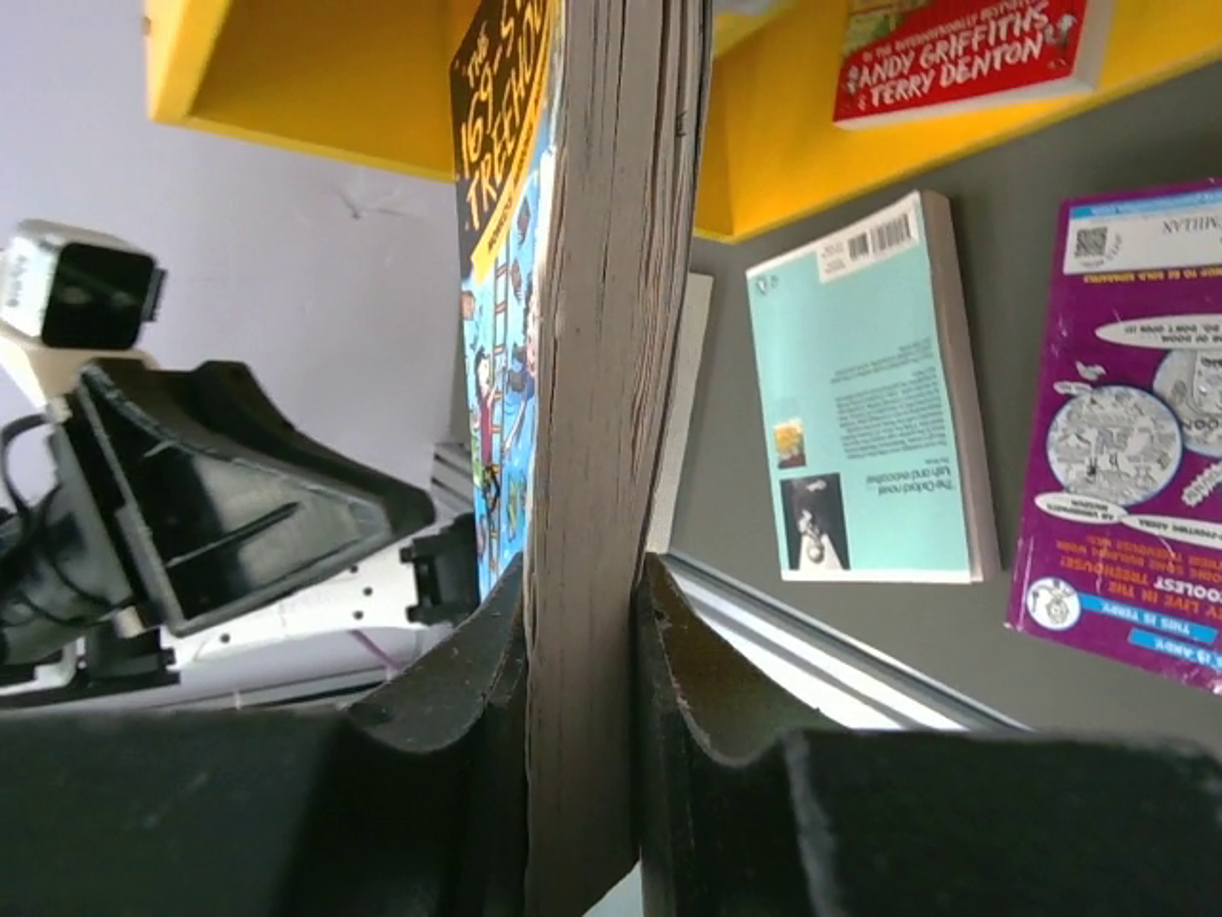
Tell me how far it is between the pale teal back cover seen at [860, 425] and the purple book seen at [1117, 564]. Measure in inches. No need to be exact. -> The distance is about 6 in.
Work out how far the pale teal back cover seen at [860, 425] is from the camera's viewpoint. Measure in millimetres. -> Somewhere near 412 mm.
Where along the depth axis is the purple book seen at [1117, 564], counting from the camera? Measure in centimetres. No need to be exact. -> Maybe 31 cm.
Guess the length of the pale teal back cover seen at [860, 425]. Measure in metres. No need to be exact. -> It measures roughly 0.19 m.
